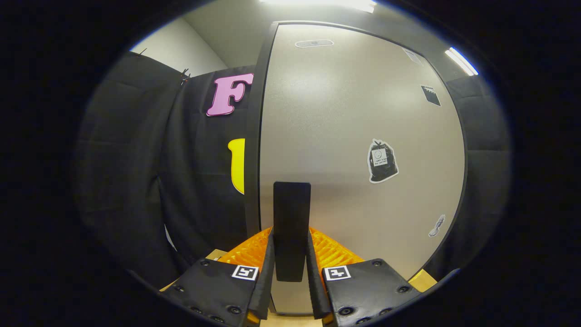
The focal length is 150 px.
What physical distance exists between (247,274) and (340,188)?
0.418 feet

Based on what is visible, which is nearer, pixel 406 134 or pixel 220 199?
pixel 406 134

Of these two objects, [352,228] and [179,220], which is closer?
[352,228]

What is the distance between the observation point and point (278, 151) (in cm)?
15.4

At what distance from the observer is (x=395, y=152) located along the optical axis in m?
0.14

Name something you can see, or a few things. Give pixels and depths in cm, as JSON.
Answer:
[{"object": "dark vertical handle", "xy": [291, 226], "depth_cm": 11.3}]

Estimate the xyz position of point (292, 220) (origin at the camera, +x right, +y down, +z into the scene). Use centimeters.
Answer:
(0.0, 5.0, 11.3)

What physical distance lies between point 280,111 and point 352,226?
172 millimetres

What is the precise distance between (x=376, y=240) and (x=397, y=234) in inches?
1.35

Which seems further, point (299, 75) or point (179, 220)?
point (179, 220)

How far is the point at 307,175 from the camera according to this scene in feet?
0.50

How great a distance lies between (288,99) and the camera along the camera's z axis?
15.4 centimetres

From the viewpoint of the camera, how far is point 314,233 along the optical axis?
12.2 cm

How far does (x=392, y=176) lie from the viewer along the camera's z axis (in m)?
0.14

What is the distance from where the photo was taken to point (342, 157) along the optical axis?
14.9 centimetres

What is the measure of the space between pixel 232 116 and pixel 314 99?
52.7 cm

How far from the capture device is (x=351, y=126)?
0.487 ft

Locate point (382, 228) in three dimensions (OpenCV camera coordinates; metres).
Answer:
(0.112, 0.086, 0.138)
